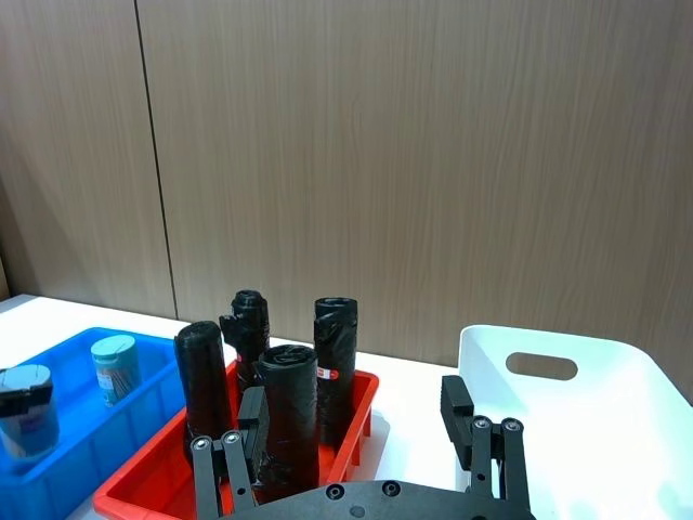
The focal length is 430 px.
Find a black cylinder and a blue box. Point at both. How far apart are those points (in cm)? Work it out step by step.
Black cylinder: at (336, 313), depth ≈ 42.6 cm
Blue box: at (102, 436), depth ≈ 40.1 cm
Offset in the image plane ≈ 24.9 cm
Depth offset = 42.6 - 40.1 = 2.5 cm
Distance = √(offset in the image plane² + depth offset²) = √(24.9² + 2.5²) = 25.0 cm
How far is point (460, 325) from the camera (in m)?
0.60
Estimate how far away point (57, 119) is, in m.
0.69
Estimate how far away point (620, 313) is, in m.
0.54
